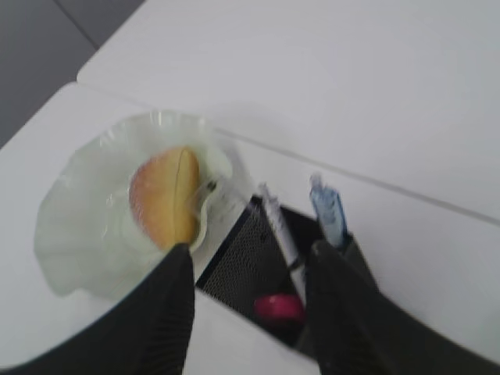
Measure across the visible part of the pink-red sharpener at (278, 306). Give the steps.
Actual size ≈ 1.9 cm
Edges: (278, 294), (279, 322)
Size in pixels = √((279 - 278)² + (322 - 294)²) = 28 px
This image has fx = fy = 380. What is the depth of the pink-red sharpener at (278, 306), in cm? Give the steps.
Depth = focal length × actual size / size in pixels = 380 × 1.9 / 28 = 25.8 cm
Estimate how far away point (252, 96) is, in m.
0.47
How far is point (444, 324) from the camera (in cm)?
26.4
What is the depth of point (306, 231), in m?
0.25
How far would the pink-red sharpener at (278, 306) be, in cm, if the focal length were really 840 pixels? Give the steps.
Depth = focal length × actual size / size in pixels = 840 × 1.9 / 28 = 57.0 cm
